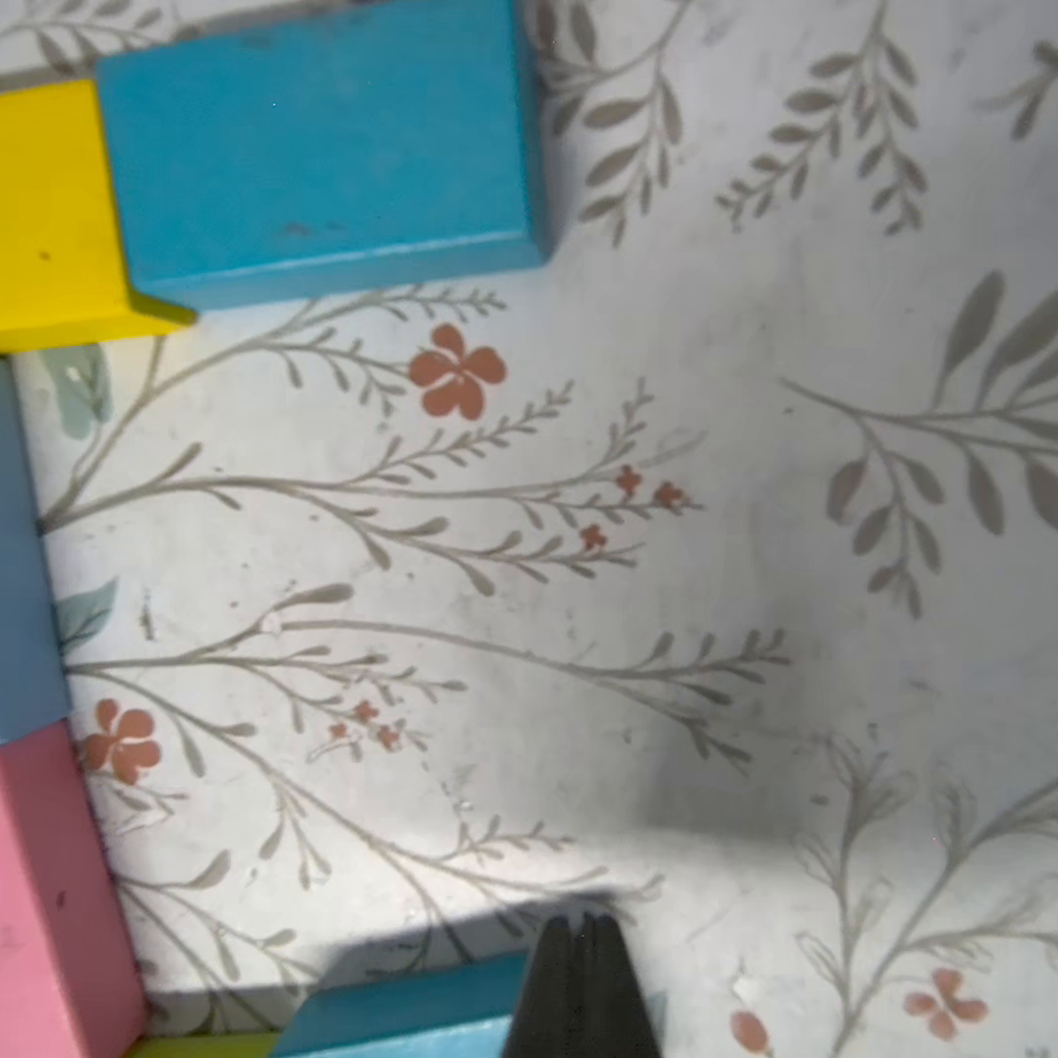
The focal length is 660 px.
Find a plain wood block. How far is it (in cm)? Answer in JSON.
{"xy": [324, 149], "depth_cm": 9.1}
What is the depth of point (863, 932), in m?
0.11
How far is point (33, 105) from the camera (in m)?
0.09
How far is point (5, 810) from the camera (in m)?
0.11
